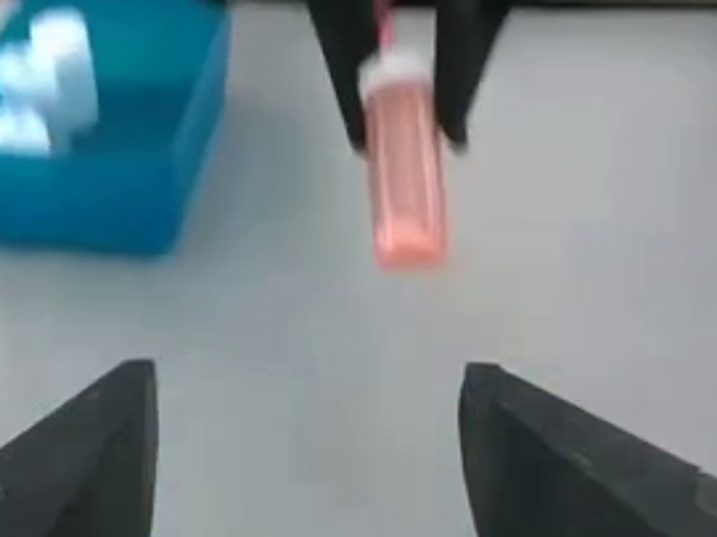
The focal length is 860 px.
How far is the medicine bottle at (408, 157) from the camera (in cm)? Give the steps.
Actual span ≈ 2.1 cm
Edge pixels: (368, 161), (440, 155)
Span in pixels = √((440 - 368)² + (161 - 155)²) = 72 px
Depth = focal length × actual span / span in pixels = 860 × 2.1 / 72 = 25.1 cm
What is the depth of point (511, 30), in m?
0.589
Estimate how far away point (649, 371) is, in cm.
36.3
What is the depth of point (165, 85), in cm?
54.0
